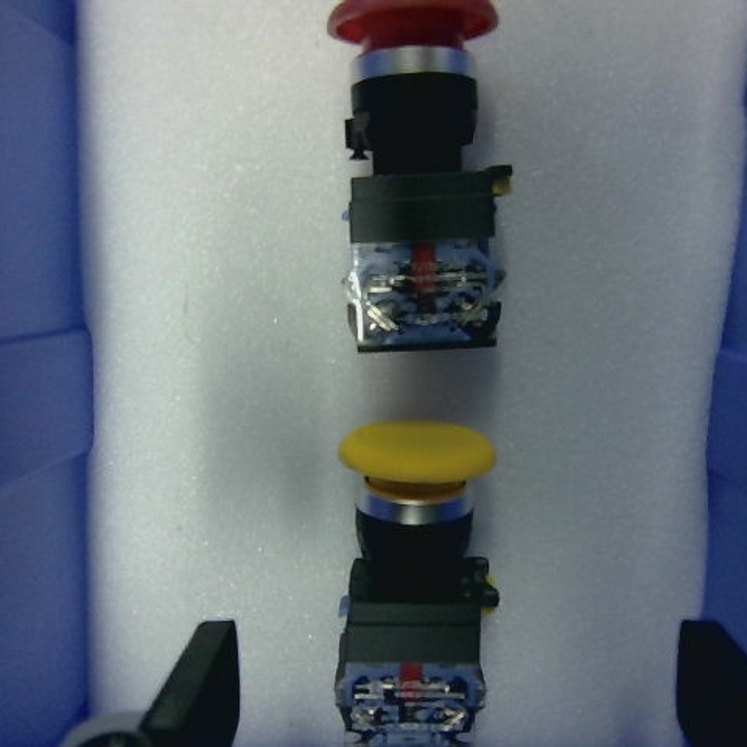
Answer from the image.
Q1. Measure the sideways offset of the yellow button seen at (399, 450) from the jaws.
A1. 1.5 centimetres left

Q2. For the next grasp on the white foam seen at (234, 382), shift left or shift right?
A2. Left

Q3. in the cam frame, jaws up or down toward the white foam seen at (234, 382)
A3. Up

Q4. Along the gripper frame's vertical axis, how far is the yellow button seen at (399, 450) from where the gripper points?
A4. 3.8 centimetres up

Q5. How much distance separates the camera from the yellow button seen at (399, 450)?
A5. ~17.3 centimetres

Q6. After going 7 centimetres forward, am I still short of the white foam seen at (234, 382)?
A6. No

